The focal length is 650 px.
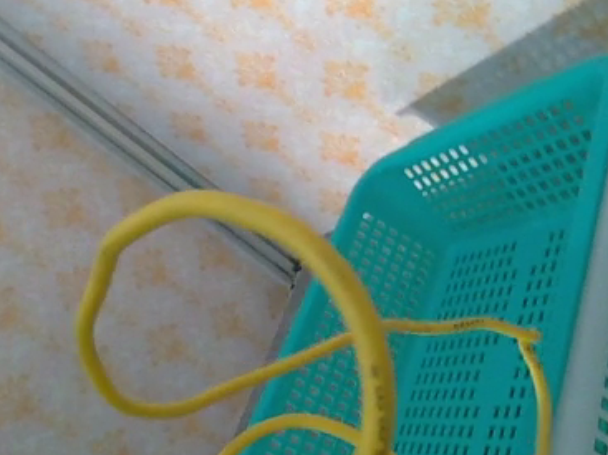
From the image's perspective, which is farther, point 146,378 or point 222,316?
point 222,316

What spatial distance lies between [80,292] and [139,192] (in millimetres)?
151

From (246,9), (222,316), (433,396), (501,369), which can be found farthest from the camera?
(222,316)

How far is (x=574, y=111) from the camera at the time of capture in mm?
457

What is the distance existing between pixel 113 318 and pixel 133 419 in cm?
11.8

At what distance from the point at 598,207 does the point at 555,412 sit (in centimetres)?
11.8

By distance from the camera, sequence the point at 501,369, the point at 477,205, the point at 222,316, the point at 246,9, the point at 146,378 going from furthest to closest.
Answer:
1. the point at 222,316
2. the point at 146,378
3. the point at 246,9
4. the point at 477,205
5. the point at 501,369

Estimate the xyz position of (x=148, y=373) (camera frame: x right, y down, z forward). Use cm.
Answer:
(-18.4, 17.2, 75.0)

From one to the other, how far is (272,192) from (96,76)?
24.9 cm

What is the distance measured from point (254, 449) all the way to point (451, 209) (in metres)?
0.273

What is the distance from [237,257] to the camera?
0.873 metres

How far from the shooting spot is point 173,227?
32.45 inches

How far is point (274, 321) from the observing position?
883 mm

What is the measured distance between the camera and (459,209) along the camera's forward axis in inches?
22.91

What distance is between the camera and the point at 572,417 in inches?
11.38

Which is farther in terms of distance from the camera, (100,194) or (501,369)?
(100,194)

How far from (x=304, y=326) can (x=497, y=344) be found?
0.497ft

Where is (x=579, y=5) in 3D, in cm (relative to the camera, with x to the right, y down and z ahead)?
(20.6, -16.6, 50.0)

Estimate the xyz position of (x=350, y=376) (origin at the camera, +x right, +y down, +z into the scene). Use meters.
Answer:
(0.038, 0.123, 0.530)

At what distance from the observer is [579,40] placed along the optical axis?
1.708ft

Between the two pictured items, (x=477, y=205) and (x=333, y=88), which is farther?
(x=333, y=88)

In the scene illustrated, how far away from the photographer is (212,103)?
727 mm

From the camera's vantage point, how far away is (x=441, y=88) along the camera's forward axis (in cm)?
60.3
